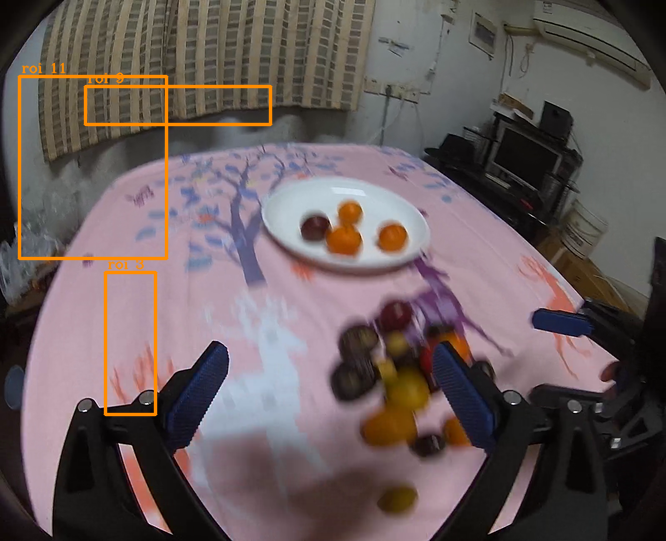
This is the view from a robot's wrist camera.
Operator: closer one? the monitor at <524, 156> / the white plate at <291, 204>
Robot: white plate
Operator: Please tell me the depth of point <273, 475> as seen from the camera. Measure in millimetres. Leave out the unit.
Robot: 149
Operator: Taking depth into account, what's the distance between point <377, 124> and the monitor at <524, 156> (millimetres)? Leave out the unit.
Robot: 908
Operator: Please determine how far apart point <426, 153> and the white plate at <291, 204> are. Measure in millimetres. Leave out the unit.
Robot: 1254
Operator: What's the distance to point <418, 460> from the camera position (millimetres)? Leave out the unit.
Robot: 166
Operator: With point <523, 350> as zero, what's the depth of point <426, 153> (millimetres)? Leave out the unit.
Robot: 1064
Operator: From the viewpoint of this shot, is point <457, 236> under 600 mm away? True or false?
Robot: True.
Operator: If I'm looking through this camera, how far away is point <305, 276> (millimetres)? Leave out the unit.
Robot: 310
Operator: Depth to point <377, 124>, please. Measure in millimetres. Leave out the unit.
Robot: 1128
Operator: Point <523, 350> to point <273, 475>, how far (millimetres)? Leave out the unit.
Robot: 321
